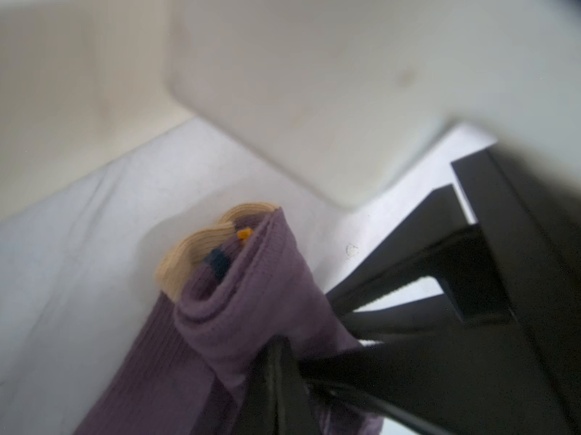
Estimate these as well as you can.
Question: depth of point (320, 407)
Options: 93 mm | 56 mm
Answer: 93 mm

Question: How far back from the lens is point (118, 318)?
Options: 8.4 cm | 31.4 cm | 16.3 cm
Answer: 8.4 cm

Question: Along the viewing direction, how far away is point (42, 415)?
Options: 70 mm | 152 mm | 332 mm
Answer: 70 mm

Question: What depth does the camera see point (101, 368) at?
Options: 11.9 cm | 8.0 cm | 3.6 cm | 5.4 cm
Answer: 8.0 cm

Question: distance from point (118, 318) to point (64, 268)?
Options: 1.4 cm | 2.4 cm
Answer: 2.4 cm

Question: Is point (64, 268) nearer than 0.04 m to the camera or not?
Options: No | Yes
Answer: No

